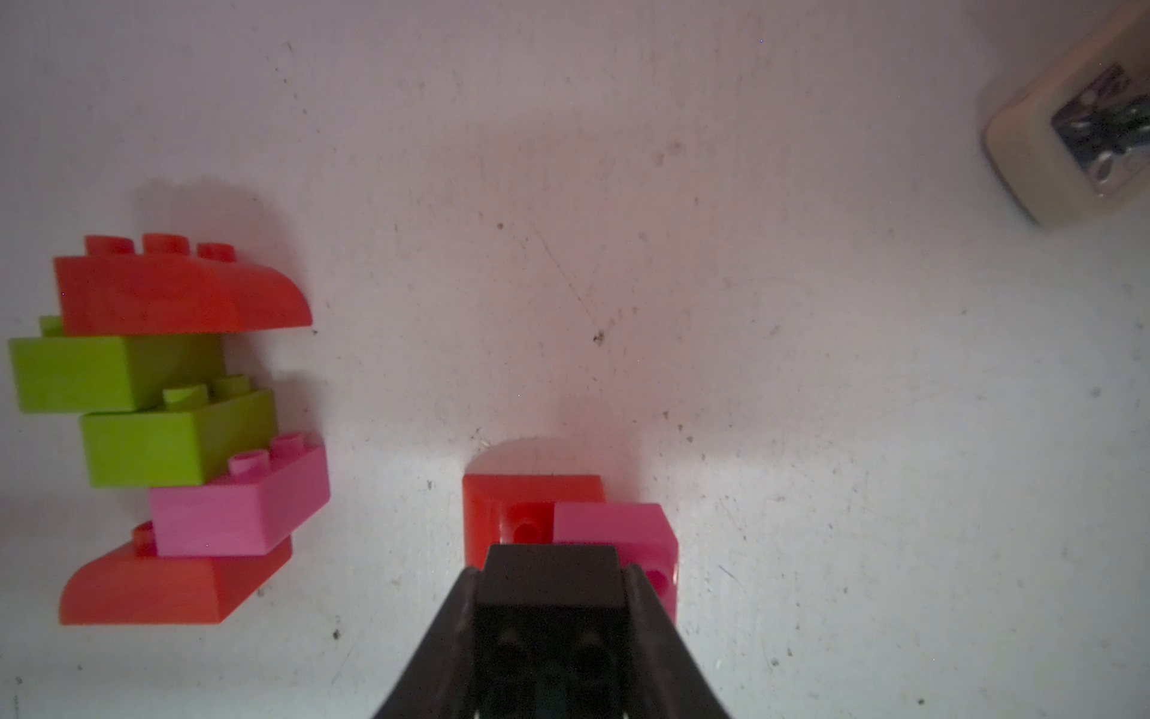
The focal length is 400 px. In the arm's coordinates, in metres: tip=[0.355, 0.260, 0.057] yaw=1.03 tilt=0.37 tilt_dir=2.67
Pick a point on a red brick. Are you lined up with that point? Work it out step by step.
Red brick: pixel (529, 488)
Where the gripper would land: (559, 588)
Error right in the picture ≈ -0.011 m
Error up in the picture ≈ 0.009 m
Picture right, in the arm's axes = (cos(yaw), sin(yaw)) = (cos(1.03), sin(1.03)) = (0.515, 0.857)
Picture up, in the arm's axes = (-sin(yaw), cos(yaw)) = (-0.857, 0.515)
Move = error right × picture right + error up × picture up = -0.011 × (0.515, 0.857) + 0.009 × (-0.857, 0.515) = (-0.013, -0.005) m
Target = tip + move = (0.355, 0.260) + (-0.013, -0.005) = (0.342, 0.255) m
Distance to move = √((-0.013)² + (-0.005)²) = 0.014 m
Lined up (within 0.02 m)? 0.014 < 0.02, so yes
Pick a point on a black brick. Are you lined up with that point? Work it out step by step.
Black brick: pixel (551, 598)
Where the gripper would land: (559, 588)
Error right in the picture ≈ -0.001 m
Error up in the picture ≈ 0.010 m, ignoring height (the point only appears below the landing spot because of the viewpoint)
Picture right, in the arm's axes = (cos(yaw), sin(yaw)) = (cos(1.03), sin(1.03)) = (0.515, 0.857)
Picture up, in the arm's axes = (-sin(yaw), cos(yaw)) = (-0.857, 0.515)
Move = error right × picture right + error up × picture up = -0.001 × (0.515, 0.857) + 0.010 × (-0.857, 0.515) = (-0.009, 0.004) m
Target = tip + move = (0.355, 0.260) + (-0.009, 0.004) = (0.346, 0.264) m
Distance to move = √((-0.009)² + 0.004²) = 0.010 m
Lined up (within 0.02 m)? 0.010 < 0.02, so yes
